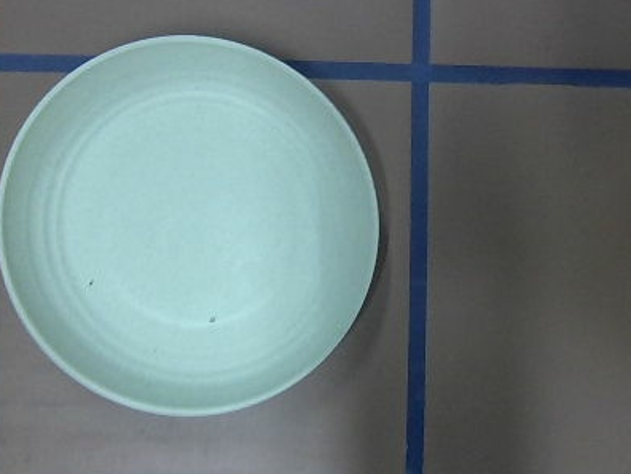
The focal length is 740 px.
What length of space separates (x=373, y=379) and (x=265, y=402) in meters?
0.06

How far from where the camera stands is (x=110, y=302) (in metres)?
0.42

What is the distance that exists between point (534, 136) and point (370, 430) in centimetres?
19.0

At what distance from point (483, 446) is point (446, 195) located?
5.68 inches

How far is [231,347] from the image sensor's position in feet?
1.36

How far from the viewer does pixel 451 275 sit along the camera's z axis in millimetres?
413

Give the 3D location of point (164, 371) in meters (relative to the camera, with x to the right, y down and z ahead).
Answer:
(-0.083, 0.074, 0.413)

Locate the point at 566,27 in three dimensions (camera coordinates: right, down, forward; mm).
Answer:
(141, -117, 409)

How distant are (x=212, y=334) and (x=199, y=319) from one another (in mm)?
11

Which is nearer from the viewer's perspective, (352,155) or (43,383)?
(352,155)

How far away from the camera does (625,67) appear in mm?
407

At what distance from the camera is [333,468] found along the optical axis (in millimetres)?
417

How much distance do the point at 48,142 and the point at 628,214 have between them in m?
0.32

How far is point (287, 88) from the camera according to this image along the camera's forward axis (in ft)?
1.31

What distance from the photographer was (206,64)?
40.5 cm

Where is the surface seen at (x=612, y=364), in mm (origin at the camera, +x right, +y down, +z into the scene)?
(169, 73, 408)

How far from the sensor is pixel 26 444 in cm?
42.6

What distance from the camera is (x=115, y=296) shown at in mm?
418

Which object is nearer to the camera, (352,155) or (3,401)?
(352,155)

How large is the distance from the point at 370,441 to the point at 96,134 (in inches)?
9.01
